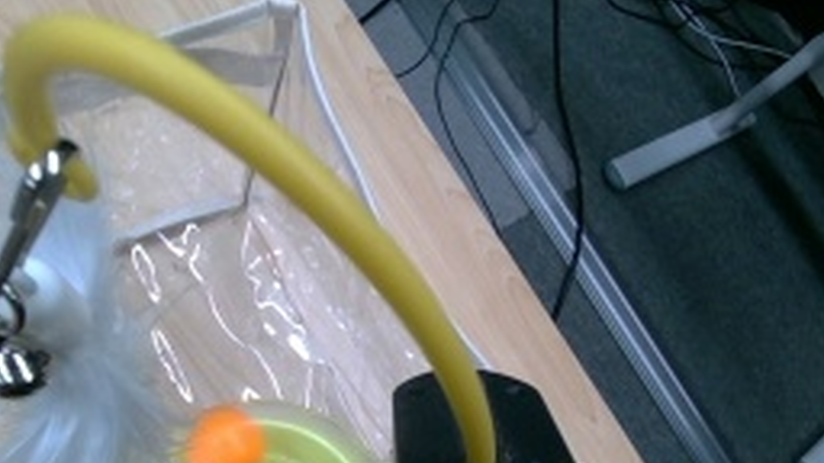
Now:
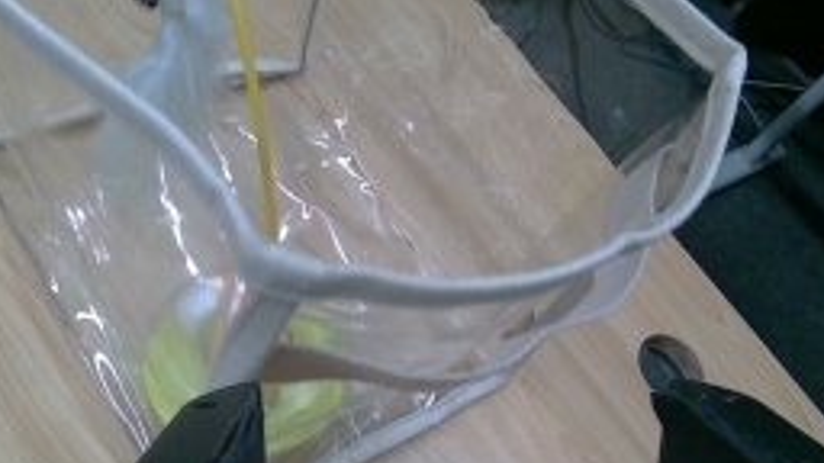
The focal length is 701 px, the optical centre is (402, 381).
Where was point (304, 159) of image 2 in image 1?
[244, 296]
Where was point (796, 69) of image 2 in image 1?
[786, 26]
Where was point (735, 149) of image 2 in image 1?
[703, 117]
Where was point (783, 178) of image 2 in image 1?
[750, 146]
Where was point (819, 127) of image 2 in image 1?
[795, 91]
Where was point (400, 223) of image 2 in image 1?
[323, 350]
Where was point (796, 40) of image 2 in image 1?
out of view
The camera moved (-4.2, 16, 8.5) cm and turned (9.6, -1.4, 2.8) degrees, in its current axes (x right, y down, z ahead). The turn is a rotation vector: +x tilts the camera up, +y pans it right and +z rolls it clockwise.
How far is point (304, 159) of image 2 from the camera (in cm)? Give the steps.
Same point in image 1: (244, 296)
Lens distortion: small
Corrected for the turn = (244, 296) rotated by (-9.6, 1.4, -2.8) degrees = (262, 421)
Disparity in y = 421 - 159 = 262 px
Pixels from centre = 421 - 381 = 40 px
Depth = (focal length × move down - pixels from centre × move ahead) / disparity = (701 × 16 - 40 × 8.5) / 262 = (11216 - 340) / 262 = 10876 / 262 = 41.5 cm
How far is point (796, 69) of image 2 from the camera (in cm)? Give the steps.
Same point in image 1: (786, 26)
Lens distortion: small
Corrected for the turn = (786, 26) rotated by (-9.6, 1.4, -2.8) degrees = (767, 143)
Disparity in y = 143 - 69 = 74 px
Pixels from centre = 143 - 381 = -238 px
Depth = (focal length × move down - pixels from centre × move ahead) / disparity = (701 × 16 - (-238) × 8.5) / 74 = (11216 - (-2023)) / 74 = 13239 / 74 = 178.9 cm
